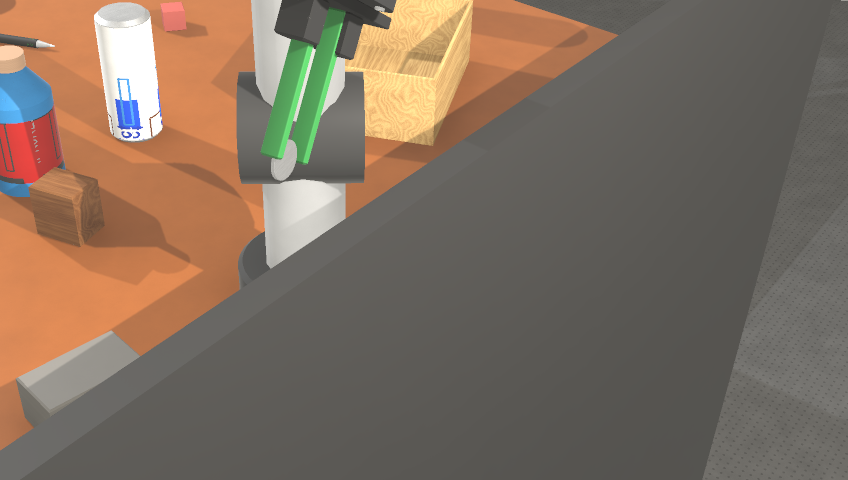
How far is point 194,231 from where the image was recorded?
1.013 meters

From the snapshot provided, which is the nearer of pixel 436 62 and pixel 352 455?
pixel 352 455

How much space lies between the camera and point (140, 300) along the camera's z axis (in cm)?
93.0

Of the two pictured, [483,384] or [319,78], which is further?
[483,384]

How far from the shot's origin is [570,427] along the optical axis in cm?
103.9

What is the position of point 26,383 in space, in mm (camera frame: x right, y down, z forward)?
(-282, 102, 785)

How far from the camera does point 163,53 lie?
1.298 meters

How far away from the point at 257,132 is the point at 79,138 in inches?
15.78

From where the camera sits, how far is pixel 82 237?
0.984m

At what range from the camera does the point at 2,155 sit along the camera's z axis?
1021 mm

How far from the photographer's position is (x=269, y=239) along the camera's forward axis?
89.7 cm

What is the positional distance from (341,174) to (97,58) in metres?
0.568

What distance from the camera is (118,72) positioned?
108.2 centimetres

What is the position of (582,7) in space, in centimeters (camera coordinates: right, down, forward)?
(50.8, -74.5, 354.3)

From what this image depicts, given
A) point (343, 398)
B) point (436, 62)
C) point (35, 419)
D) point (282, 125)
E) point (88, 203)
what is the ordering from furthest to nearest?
point (436, 62)
point (88, 203)
point (35, 419)
point (343, 398)
point (282, 125)

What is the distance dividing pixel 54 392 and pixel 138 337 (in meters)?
0.120

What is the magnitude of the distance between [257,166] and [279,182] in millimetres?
29
